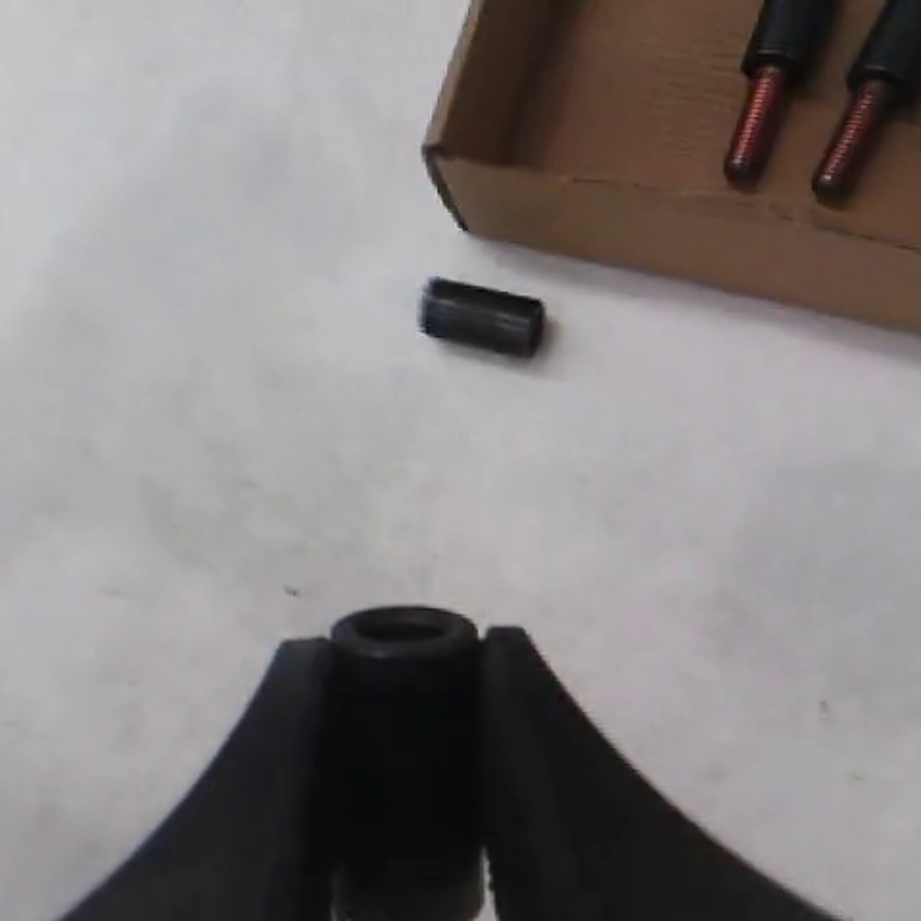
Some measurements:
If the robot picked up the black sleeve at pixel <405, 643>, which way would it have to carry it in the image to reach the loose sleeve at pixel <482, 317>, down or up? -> up
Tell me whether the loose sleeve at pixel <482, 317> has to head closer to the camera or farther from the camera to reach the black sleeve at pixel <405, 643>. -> closer
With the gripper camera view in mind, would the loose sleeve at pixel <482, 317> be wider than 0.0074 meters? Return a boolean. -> True
